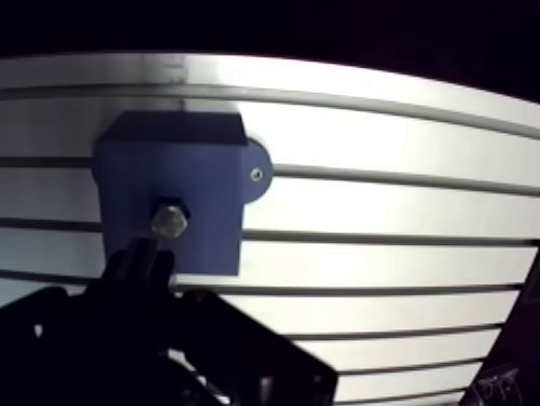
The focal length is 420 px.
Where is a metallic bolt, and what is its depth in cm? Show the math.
Pixel: (169, 221)
Opposite edges: (152, 221), (187, 221)
Size in pixels = 187 - 152 = 35 px
Physical size: about 1.7 cm
Depth = focal length * physical size / size in pixels = 420 * 1.7 / 35 = 20.4 cm
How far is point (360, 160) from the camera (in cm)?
26.7
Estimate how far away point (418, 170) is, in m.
0.270
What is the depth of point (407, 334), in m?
0.347
